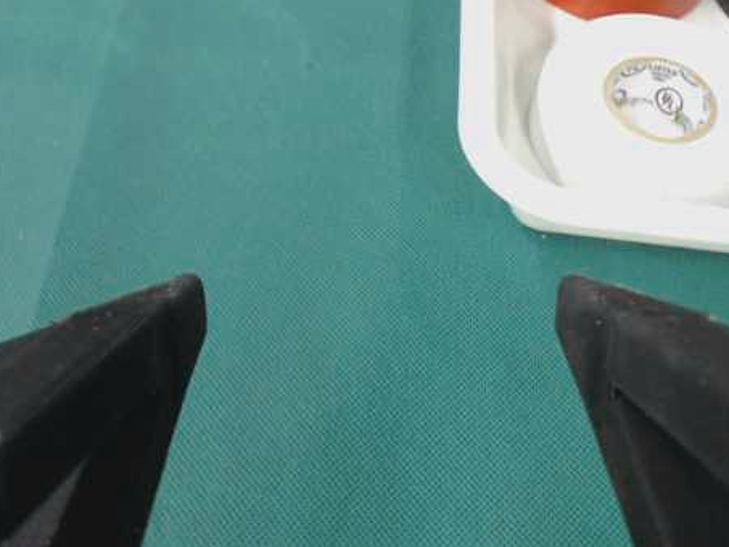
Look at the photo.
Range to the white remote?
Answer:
Not in frame
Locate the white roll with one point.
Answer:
(655,105)
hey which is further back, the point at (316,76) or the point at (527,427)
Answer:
The point at (316,76)
